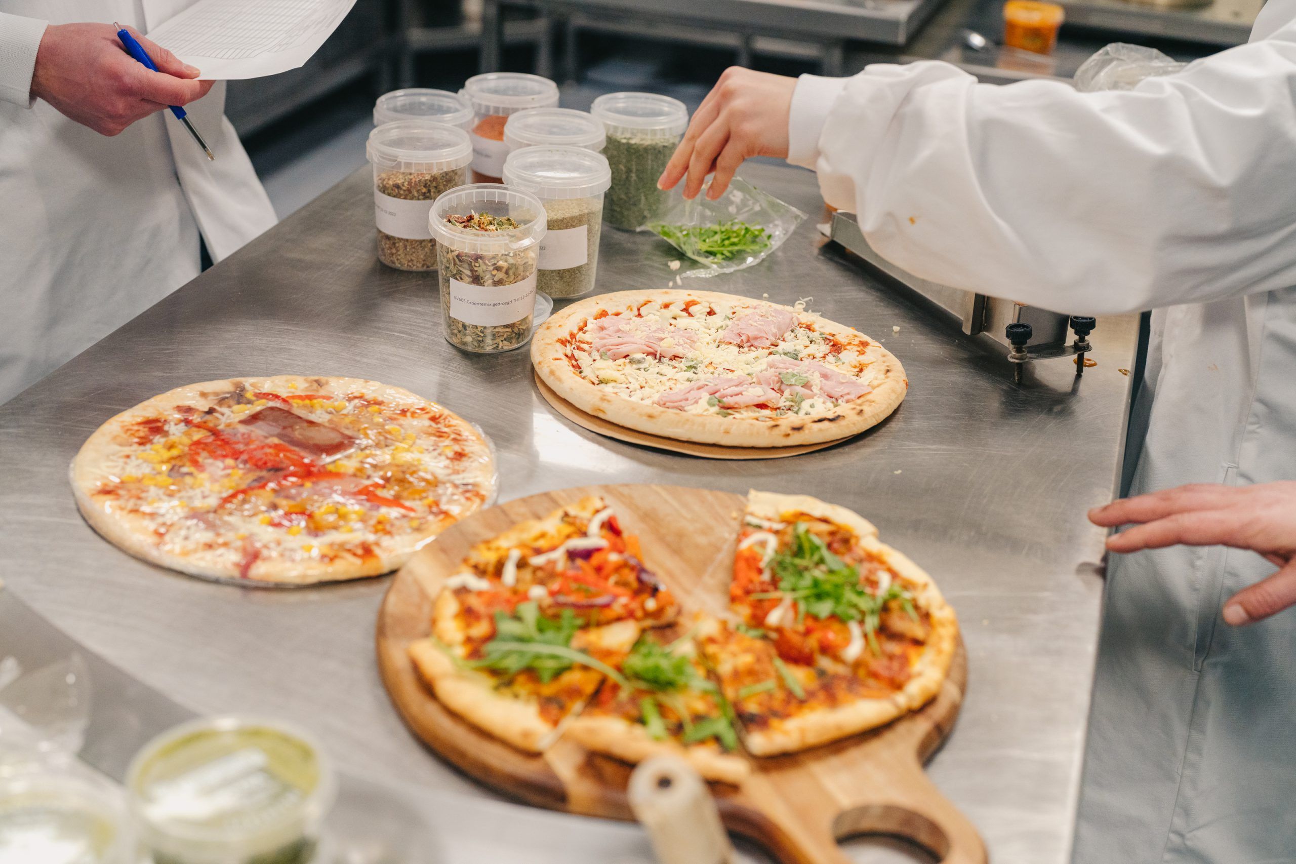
The straight-line distance between the pizza slice @ (826, 627) and the baked pizza with arugula @ (674, 667) is 4.1 in.
The straight-line distance between the spot at (265, 610) and the spot at (121, 48) is 18.9 in.
The straight-line distance between the spot at (1078, 584) and the spot at (262, 305) is 24.9 in.
The estimated depth of the pizza slice @ (826, 627) from the camera is 32.5 in.
From the lens, the baked pizza with arugula @ (674, 667) is about 30.2 in away.
The spot at (121, 48) has a depth from the camera of 42.6 in.
From the lens, the spot at (262, 305) is about 45.0 in away.
